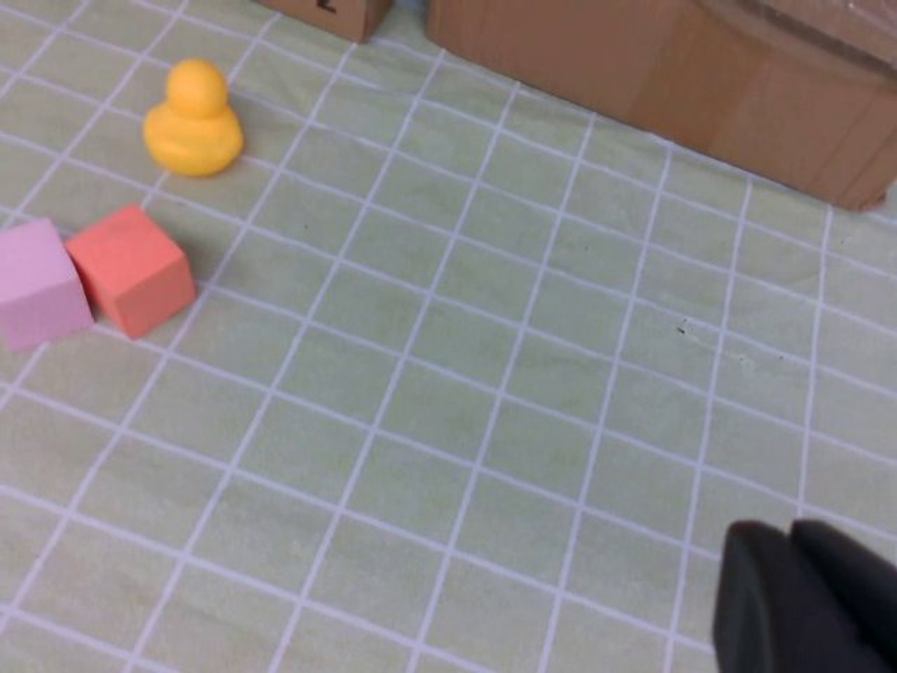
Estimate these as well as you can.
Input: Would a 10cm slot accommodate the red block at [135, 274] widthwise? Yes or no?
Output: Yes.
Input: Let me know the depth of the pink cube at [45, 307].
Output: 35cm.
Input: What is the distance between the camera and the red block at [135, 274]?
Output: 35cm.
